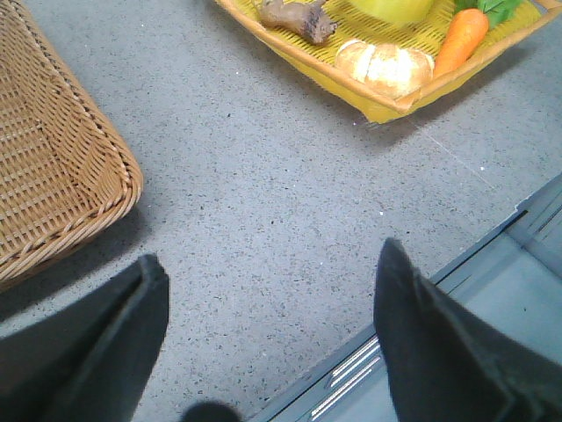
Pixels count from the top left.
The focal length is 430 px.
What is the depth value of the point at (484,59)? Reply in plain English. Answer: I'd say 402 mm.
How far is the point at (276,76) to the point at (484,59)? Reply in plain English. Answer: They're about 209 mm apart.
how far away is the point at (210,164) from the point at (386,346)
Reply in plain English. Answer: Roughly 312 mm in a straight line.
